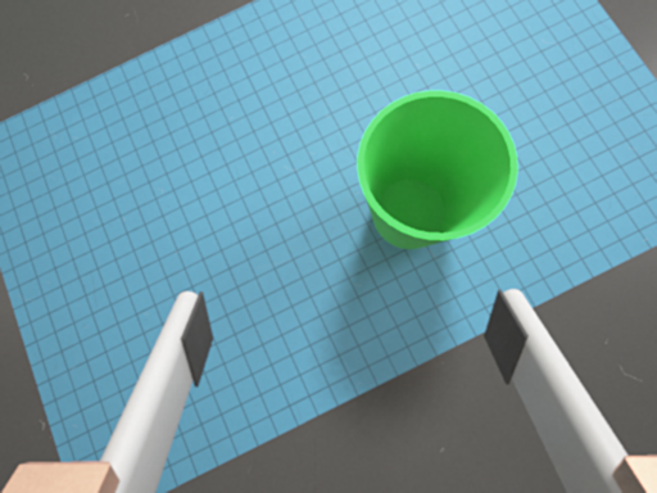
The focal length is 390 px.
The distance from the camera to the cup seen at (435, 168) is twenty-five centimetres.
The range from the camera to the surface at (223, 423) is twenty-six centimetres.
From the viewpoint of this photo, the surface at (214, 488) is twenty-five centimetres away.
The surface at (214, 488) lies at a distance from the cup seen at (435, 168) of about twenty-five centimetres.
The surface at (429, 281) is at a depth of twenty-six centimetres.
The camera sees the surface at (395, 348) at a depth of twenty-six centimetres.
